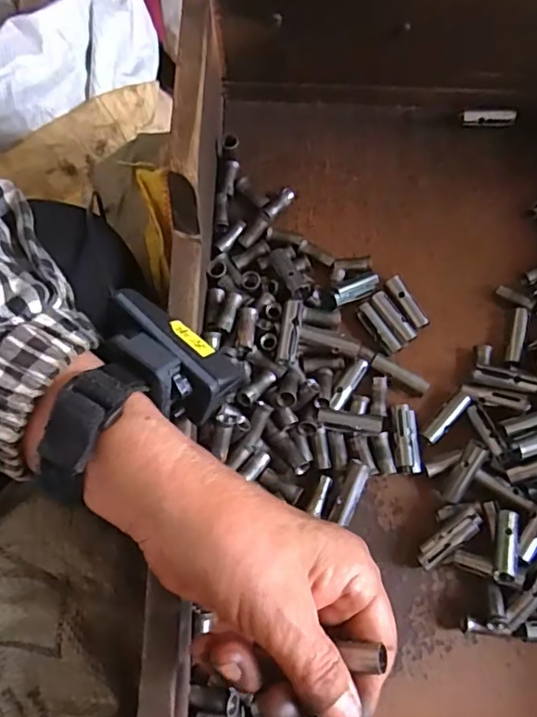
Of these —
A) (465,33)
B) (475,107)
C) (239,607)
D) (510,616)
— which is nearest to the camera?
(239,607)

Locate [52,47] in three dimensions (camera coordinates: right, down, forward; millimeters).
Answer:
(-211, -304, 574)

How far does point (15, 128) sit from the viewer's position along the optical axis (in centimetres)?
56.6

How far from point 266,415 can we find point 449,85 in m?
0.26

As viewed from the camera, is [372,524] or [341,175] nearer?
[372,524]

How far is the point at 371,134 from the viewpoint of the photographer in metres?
0.41

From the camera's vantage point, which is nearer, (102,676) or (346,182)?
(102,676)

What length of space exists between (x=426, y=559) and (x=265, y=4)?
1.084ft

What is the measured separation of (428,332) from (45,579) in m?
0.27

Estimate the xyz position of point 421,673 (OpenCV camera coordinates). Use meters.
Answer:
(0.082, 0.170, 0.299)

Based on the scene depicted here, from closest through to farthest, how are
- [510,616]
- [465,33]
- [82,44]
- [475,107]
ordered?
[510,616] < [465,33] < [475,107] < [82,44]

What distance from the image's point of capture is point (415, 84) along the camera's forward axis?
0.40 metres

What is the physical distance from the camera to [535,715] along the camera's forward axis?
11.43 inches

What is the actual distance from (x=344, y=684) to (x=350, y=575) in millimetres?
40

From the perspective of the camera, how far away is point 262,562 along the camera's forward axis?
0.21 m

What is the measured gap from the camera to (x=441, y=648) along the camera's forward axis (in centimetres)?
30.2

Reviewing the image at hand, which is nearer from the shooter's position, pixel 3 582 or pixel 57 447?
pixel 57 447

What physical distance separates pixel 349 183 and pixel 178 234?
0.453 ft

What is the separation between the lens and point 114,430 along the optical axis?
229 mm

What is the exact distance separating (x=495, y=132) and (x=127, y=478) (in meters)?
0.35

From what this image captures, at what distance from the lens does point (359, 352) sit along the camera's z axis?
1.128 ft

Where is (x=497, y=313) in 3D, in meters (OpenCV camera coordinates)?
(0.148, -0.029, 0.366)

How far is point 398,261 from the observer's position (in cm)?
37.7
